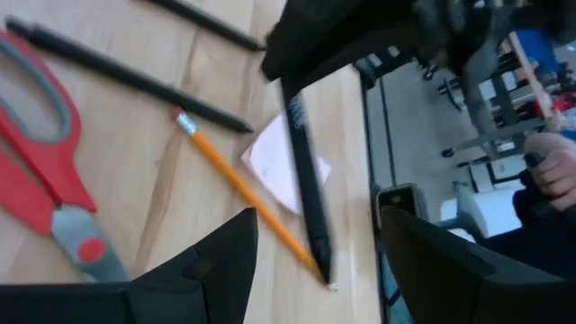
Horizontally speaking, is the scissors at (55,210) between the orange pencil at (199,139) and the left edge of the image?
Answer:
Yes.
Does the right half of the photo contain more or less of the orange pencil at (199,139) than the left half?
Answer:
Less.
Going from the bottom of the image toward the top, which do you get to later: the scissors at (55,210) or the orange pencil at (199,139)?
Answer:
The orange pencil.
